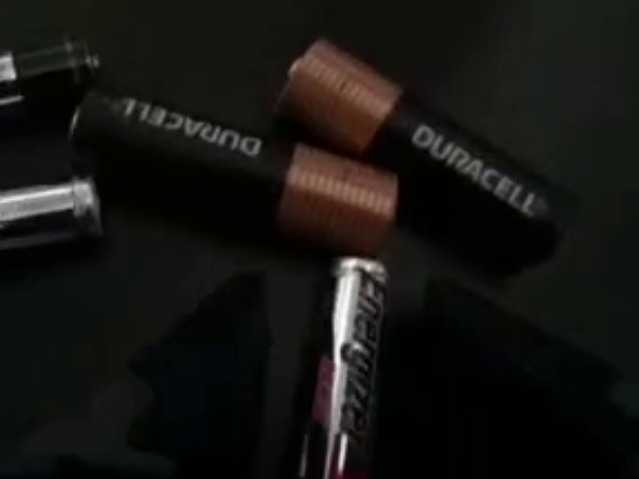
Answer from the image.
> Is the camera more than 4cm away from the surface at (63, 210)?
yes
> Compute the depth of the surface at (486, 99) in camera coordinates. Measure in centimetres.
Estimated at 11.4cm.
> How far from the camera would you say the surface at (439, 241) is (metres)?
I'd say 0.106m.
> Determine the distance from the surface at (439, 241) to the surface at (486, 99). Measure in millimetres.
Approximately 25mm.
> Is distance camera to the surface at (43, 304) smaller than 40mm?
no
